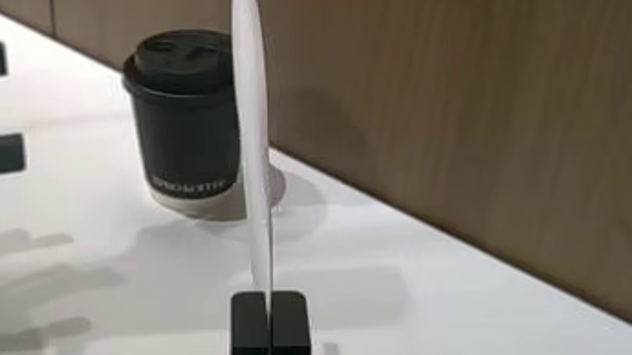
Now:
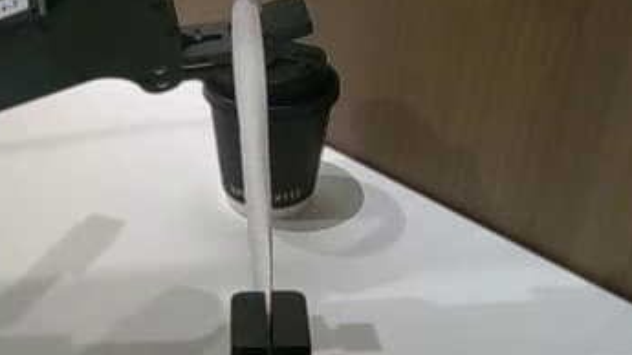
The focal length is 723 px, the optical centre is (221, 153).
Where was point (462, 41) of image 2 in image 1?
[377, 28]
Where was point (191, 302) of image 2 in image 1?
[113, 294]
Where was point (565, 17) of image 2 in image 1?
[473, 2]
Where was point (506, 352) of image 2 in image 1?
[424, 329]
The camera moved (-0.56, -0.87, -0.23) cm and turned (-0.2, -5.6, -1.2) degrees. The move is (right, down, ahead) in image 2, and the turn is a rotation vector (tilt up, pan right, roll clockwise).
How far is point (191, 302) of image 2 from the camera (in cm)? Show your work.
Match in image 1: (113, 294)
Lens distortion: small
With the camera's turn undone = (113, 294) rotated by (0.2, 5.6, 1.2) degrees = (182, 288)
Disparity in y = 288 - 302 = -14 px
Pixels from centre = 288 - 153 = 135 px
Depth = (focal length * move down - pixels from centre * move ahead) / disparity = (723 * (-0.87) - 135 * (-0.23)) / (-14) = (-629.01 - (-31.05)) / (-14) = -597.96 / (-14) = 42.7 cm
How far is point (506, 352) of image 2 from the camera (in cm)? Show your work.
Match in image 1: (424, 329)
Lens distortion: small
With the camera's turn undone = (424, 329) rotated by (0.2, 5.6, 1.2) degrees = (499, 337)
Disparity in y = 337 - 352 = -15 px
Pixels from centre = 337 - 153 = 184 px
Depth = (focal length * move down - pixels from centre * move ahead) / disparity = (723 * (-0.87) - 184 * (-0.23)) / (-15) = (-629.01 - (-42.32)) / (-15) = -586.69 / (-15) = 39.1 cm
